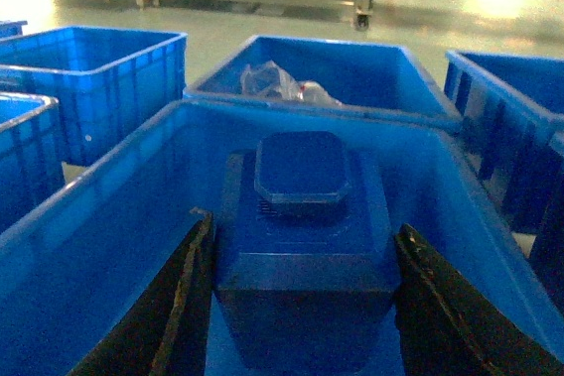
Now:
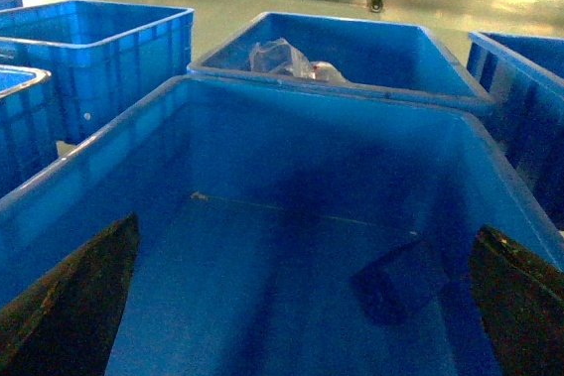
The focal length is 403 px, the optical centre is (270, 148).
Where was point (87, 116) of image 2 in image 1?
[88, 138]
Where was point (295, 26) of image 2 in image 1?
[283, 48]
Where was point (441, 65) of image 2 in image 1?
[419, 85]
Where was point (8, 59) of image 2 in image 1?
[13, 86]
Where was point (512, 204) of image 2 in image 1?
[472, 211]
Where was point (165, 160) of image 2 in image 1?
[165, 178]
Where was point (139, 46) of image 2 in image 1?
[136, 71]
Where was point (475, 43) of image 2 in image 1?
[451, 62]
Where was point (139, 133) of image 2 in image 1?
[143, 154]
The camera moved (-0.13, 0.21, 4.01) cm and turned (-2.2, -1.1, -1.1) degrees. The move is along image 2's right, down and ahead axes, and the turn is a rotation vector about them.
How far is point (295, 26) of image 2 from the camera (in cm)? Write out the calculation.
Same point in image 1: (283, 48)
Lens distortion: small
Without the rotation = (283, 48) rotated by (2.2, 1.1, 1.1) degrees = (293, 32)
Disparity in y = 32 - 26 = 6 px, too small to triangulate
Estimated depth ≈ 87.1 cm
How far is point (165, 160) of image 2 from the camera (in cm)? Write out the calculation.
Same point in image 1: (165, 178)
Lens distortion: small
Without the rotation = (165, 178) rotated by (2.2, 1.1, 1.1) degrees = (173, 160)
Disparity in x = 173 - 165 = 8 px, too small to triangulate
Estimated depth ≈ 42.3 cm
